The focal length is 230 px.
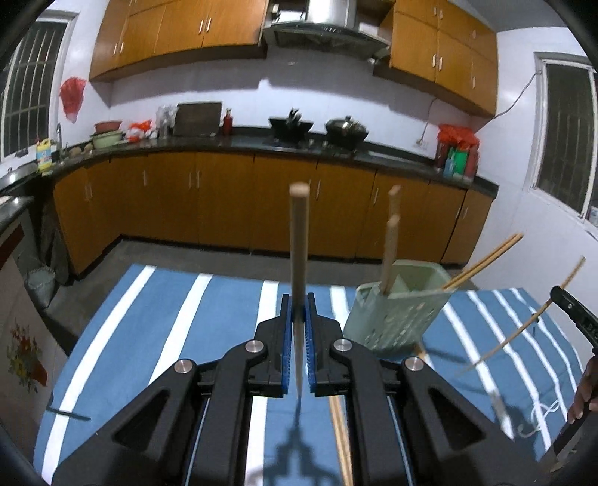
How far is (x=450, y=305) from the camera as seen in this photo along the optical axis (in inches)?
16.97

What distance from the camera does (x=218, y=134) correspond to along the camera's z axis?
1637 mm

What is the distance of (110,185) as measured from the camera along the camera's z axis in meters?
1.233

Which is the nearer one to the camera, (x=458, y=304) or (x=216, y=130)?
(x=458, y=304)

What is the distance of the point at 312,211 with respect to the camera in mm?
1445

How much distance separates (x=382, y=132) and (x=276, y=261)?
53.62 inches

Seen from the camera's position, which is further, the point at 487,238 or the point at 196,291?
the point at 487,238

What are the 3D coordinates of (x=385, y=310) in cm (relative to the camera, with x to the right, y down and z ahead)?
(10.0, 7.7, 24.4)

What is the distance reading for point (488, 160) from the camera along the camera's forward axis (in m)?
1.420

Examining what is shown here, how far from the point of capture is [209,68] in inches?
54.79

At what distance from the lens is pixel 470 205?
1421 mm

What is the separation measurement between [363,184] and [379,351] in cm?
121.8

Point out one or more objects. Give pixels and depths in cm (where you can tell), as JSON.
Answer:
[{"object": "wooden chopstick", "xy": [299, 247]}, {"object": "pale green perforated utensil holder", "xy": [398, 318], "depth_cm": 26.0}]

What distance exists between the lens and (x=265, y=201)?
1.404 m

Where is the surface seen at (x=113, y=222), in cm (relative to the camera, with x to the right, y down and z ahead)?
(-141.7, -15.2, 135.2)

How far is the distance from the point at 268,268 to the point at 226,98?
1.390 metres

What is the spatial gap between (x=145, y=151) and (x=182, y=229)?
614 millimetres

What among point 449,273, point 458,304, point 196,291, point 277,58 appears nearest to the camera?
point 196,291
